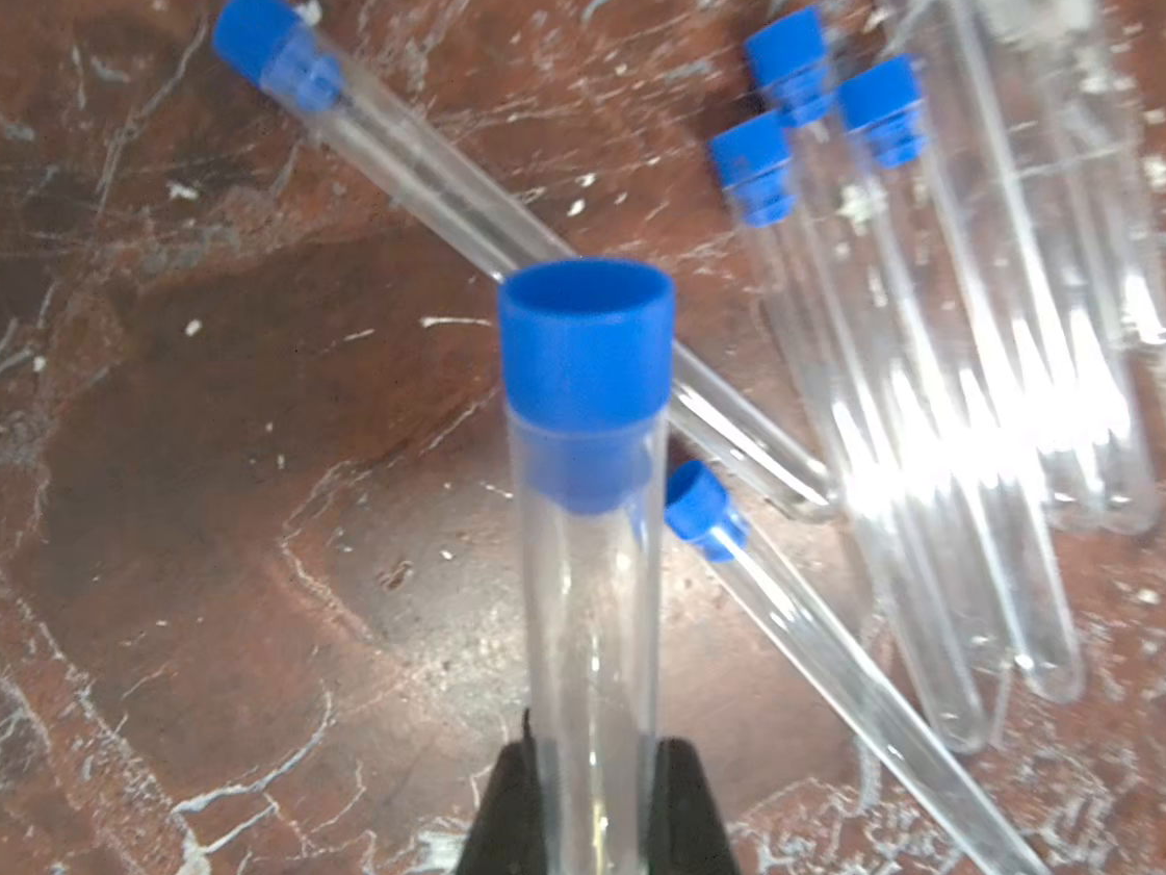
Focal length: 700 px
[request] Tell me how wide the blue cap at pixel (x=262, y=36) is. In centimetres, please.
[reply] About 1.4 centimetres.
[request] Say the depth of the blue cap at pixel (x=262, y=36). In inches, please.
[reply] 5.1 inches from the camera.
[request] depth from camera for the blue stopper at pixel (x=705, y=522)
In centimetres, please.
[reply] It's 15.7 centimetres away.
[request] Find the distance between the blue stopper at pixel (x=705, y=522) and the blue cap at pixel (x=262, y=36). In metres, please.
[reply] Roughly 0.127 metres in a straight line.
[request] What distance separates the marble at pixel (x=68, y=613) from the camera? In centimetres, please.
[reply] Depth: 15.0 centimetres.
